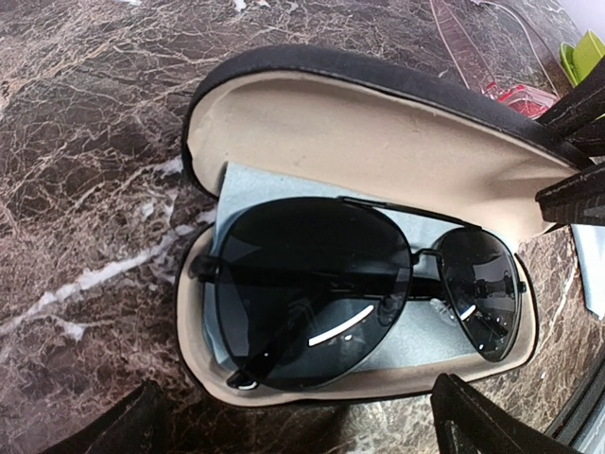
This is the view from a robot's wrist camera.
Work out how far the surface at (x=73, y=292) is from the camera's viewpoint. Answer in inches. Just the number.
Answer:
4
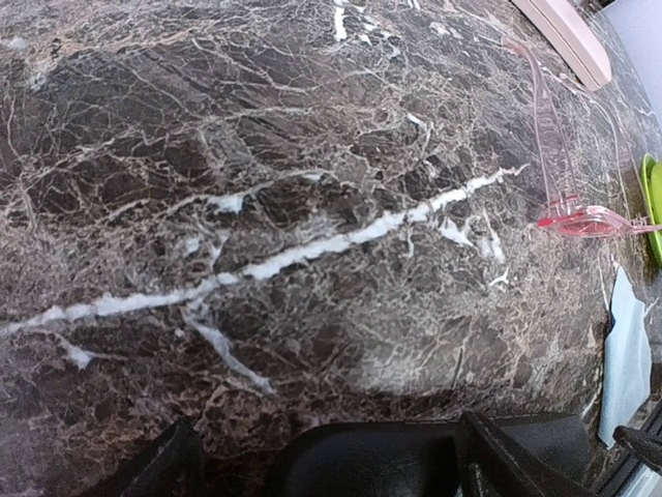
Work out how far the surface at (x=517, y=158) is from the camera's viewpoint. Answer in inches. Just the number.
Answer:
7
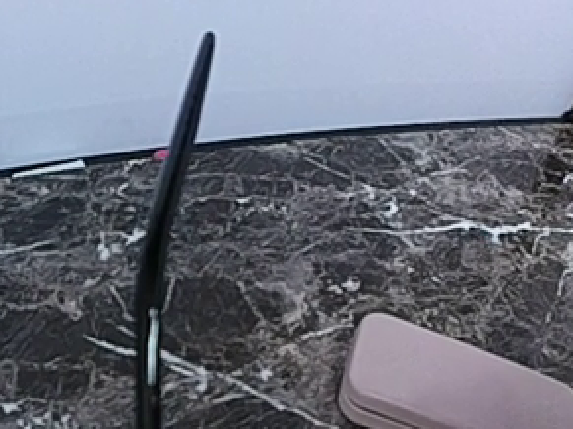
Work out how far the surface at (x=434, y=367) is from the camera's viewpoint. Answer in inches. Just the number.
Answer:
16
